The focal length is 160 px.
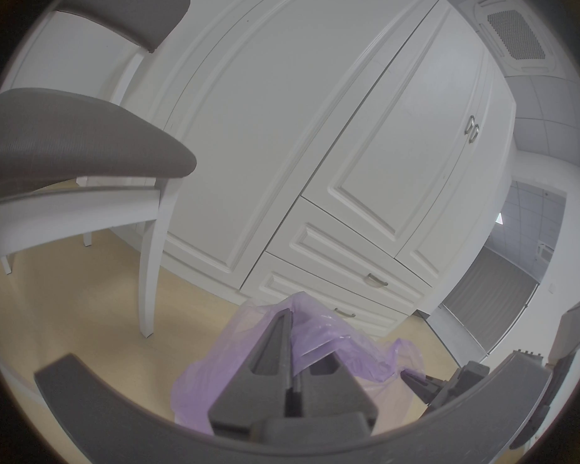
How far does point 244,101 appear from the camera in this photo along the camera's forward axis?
30.6 centimetres

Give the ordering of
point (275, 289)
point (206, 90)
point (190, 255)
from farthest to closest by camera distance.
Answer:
point (275, 289), point (190, 255), point (206, 90)

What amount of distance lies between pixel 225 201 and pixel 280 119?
0.242m

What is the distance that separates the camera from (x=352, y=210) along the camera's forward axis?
1.395ft

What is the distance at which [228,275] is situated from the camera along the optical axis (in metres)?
0.485

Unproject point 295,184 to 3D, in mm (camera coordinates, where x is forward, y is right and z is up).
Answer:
(391, 12, 117)

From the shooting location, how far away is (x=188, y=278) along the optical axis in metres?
0.494

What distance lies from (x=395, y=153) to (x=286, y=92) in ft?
1.068

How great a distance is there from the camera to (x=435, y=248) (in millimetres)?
505

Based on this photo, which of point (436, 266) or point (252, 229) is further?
point (436, 266)

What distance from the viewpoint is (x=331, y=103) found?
0.317 metres

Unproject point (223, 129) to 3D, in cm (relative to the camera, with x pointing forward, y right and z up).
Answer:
(32.8, -16.0, 24.2)

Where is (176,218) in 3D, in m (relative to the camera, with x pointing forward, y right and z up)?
(0.404, -0.324, 0.037)

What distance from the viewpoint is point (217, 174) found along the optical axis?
36.9 centimetres

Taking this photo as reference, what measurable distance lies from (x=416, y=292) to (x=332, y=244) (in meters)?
0.518

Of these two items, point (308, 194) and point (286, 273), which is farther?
point (286, 273)

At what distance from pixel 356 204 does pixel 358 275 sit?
0.248m

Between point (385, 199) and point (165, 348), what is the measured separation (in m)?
0.707

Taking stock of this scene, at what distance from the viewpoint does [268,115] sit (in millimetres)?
324

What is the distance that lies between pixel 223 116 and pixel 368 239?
1.689ft

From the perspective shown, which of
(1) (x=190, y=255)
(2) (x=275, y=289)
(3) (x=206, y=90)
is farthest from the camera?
(2) (x=275, y=289)

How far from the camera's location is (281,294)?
0.526m

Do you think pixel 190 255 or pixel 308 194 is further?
pixel 190 255
